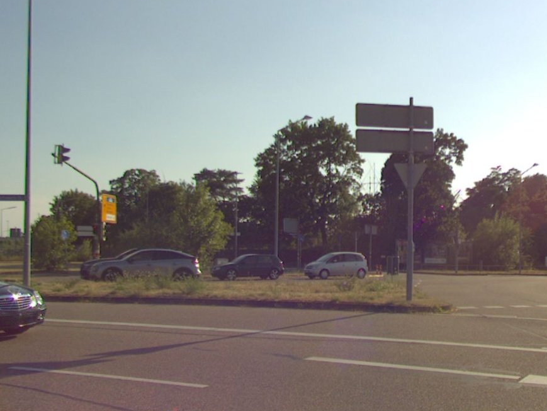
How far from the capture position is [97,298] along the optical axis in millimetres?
18115

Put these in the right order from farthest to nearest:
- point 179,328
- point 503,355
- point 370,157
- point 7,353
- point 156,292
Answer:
1. point 156,292
2. point 370,157
3. point 179,328
4. point 7,353
5. point 503,355

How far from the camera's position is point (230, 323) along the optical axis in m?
13.4

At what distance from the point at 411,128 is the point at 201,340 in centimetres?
754

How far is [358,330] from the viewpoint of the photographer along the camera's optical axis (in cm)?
1185

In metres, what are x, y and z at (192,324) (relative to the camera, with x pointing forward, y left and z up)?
(13.48, 1.65, -2.43)

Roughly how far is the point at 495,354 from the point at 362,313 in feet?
19.3

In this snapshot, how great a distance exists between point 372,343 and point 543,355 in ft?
9.49

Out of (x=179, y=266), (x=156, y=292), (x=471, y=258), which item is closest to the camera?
(x=156, y=292)

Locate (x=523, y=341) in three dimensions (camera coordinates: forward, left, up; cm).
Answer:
(1010, -425, -224)

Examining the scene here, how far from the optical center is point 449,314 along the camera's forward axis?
14412 mm

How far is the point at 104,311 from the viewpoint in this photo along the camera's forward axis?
1643 cm

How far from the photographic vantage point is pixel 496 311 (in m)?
15.7

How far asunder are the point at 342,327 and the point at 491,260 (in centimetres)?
6604

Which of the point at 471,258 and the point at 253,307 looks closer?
the point at 253,307

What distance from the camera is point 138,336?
1189 centimetres

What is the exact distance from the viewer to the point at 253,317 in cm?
1466

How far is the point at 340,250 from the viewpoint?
253 feet

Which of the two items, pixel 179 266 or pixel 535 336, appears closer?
pixel 535 336

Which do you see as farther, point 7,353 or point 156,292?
point 156,292

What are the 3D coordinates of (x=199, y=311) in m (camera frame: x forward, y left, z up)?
(16.05, 1.79, -2.59)

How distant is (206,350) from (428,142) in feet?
27.1

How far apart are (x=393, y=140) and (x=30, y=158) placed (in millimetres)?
12461
